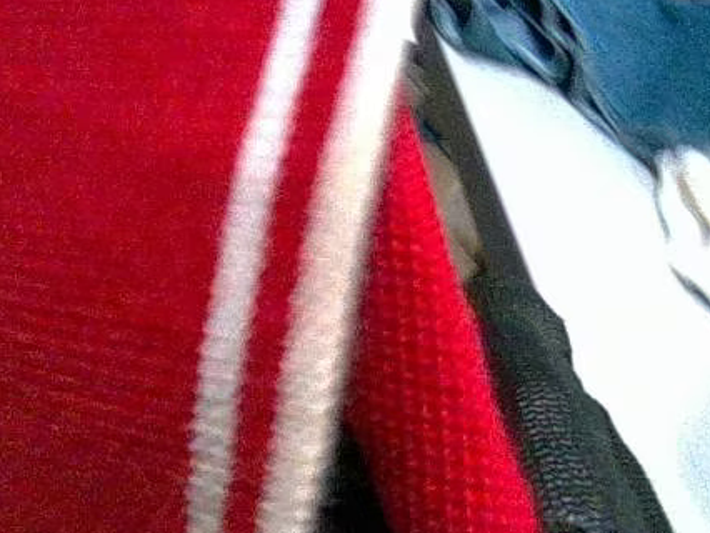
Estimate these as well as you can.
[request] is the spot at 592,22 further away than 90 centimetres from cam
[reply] No.
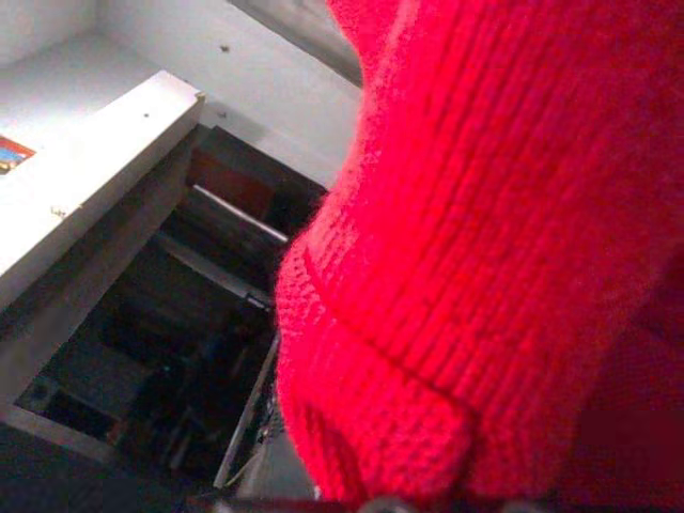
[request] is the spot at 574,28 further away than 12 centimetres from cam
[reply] No.
